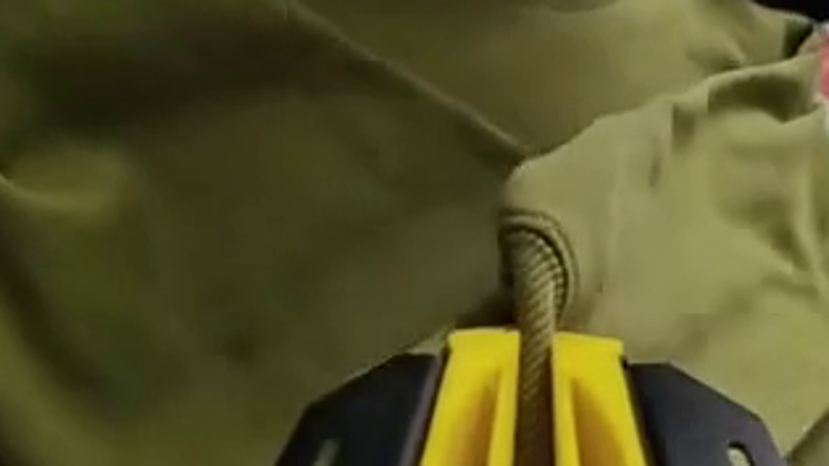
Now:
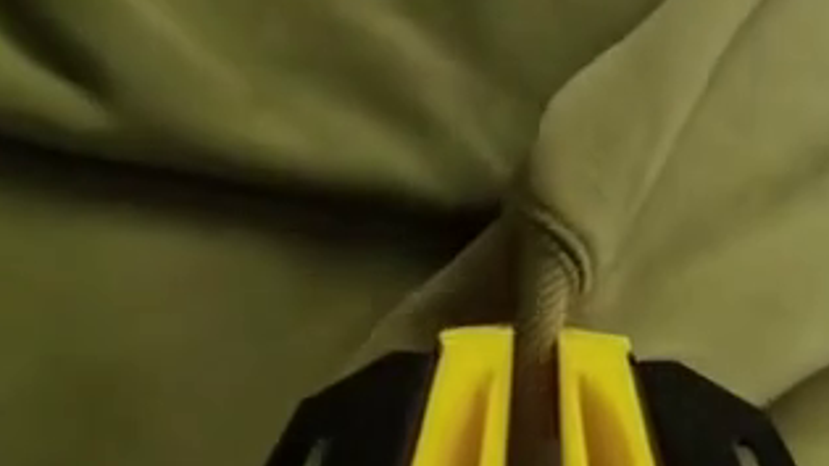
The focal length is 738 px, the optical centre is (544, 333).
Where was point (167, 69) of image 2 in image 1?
out of view
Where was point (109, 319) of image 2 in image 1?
out of view
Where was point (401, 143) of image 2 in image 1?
out of view
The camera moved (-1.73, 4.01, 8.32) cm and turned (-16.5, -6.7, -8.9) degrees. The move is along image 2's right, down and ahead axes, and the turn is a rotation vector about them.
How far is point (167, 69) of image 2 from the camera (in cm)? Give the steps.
Match in image 1: out of view, so can't triangulate
Depth by eye ≈ 13.2 cm
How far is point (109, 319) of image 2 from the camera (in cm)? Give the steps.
Match in image 1: out of view, so can't triangulate
Depth by eye ≈ 13.7 cm
